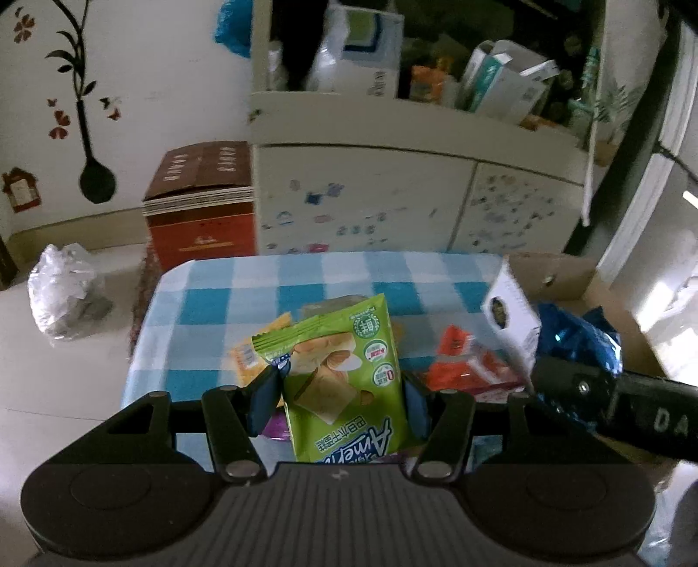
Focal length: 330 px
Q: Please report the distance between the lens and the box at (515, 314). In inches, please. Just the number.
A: 11.9
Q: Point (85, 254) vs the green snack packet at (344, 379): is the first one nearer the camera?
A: no
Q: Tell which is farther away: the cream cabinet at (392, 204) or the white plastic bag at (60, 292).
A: white plastic bag
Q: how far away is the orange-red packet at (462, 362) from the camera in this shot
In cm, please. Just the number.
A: 26.1
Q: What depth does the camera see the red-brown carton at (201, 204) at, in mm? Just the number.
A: 507
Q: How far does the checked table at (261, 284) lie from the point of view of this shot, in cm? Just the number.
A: 36.5
